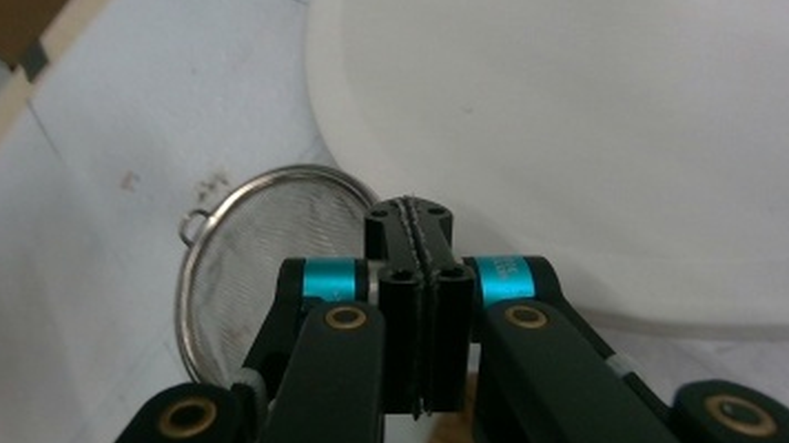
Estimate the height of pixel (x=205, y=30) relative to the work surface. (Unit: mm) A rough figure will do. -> 0 mm
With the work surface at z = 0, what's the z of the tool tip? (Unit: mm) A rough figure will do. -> 18 mm
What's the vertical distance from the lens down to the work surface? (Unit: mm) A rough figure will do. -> 116 mm
